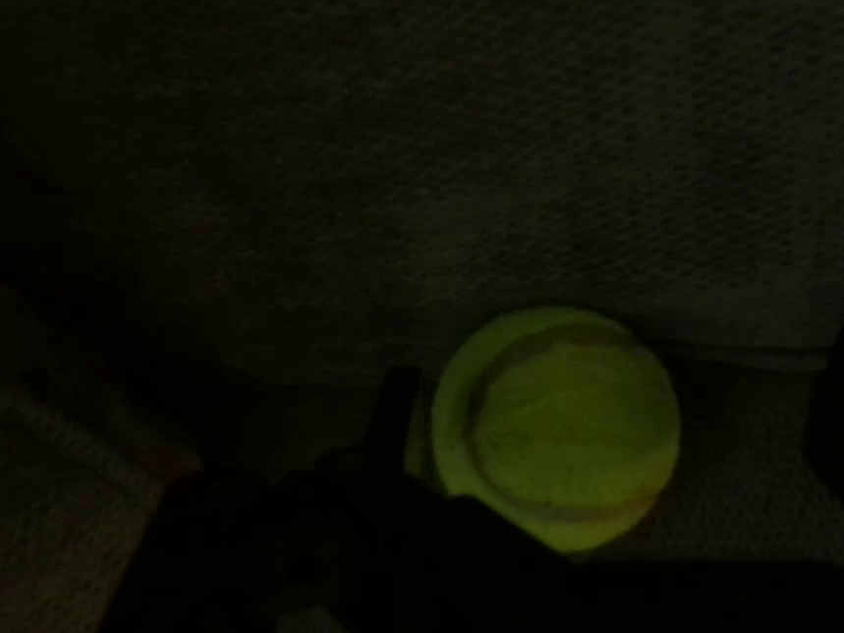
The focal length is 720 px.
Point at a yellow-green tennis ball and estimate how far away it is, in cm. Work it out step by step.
Pixel: (556, 419)
Opposite edges: (450, 363), (667, 479)
Span in pixels = √((667 − 450)² + (479 − 363)²) = 246 px
True span ≈ 5.8 cm
Depth = focal length × true span / span in pixels = 720 × 5.8 / 246 = 17.0 cm
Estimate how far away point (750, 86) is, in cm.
14.2
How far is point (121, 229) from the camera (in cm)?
18.6
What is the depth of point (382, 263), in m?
0.183
